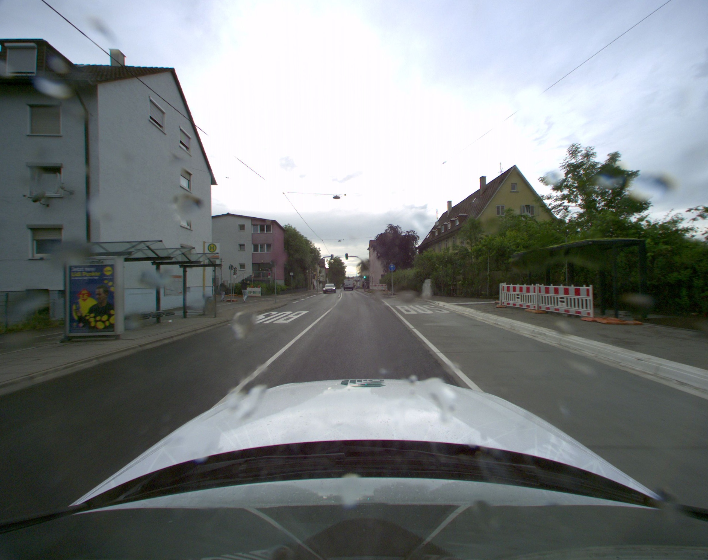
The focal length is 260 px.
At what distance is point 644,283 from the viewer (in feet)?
27.4

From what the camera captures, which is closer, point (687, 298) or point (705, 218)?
point (687, 298)

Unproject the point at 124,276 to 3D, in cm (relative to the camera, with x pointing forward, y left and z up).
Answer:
(709, 628, 7)

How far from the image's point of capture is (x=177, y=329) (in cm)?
814

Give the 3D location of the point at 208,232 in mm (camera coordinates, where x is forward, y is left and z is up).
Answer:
(21181, 12020, 3635)

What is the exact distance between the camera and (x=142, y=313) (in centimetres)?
913

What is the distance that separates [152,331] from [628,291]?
16737 mm

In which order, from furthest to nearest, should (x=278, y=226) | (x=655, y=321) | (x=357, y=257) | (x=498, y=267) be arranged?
(x=357, y=257) → (x=278, y=226) → (x=498, y=267) → (x=655, y=321)

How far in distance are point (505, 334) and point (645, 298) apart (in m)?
5.14

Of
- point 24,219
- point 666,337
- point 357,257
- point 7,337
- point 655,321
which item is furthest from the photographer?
point 357,257

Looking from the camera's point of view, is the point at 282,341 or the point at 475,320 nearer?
the point at 282,341

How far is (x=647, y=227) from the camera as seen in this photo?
10.8 m

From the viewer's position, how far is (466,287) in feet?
64.3

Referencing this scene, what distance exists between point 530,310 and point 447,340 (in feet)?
19.5

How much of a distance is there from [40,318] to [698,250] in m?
22.9

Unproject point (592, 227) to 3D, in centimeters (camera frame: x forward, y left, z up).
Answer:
(1132, -1000, 213)

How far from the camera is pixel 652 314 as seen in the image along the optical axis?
879cm

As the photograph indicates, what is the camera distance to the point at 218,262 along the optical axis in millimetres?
12801

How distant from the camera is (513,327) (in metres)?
8.06

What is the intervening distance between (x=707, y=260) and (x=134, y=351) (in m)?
16.2

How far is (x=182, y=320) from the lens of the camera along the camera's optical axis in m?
10.8

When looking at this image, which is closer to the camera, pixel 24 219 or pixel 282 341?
pixel 282 341

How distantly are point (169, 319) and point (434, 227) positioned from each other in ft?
147
